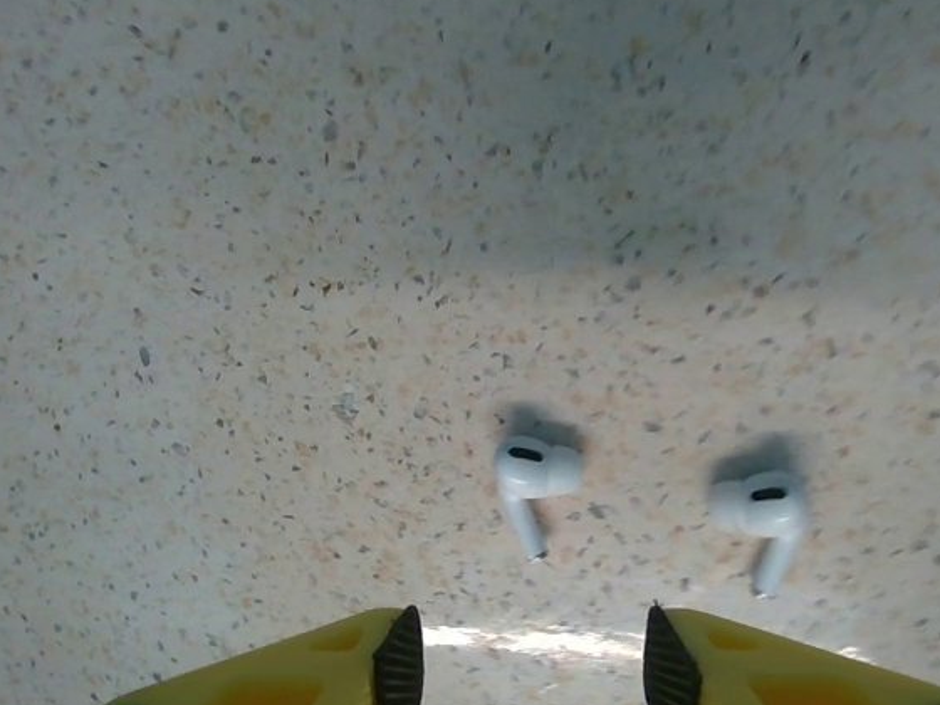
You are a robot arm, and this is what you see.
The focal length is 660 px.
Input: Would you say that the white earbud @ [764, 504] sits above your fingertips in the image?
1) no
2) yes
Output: 2
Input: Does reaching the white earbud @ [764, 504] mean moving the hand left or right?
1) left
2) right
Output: 2
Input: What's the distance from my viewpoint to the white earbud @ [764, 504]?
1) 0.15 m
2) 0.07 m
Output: 1
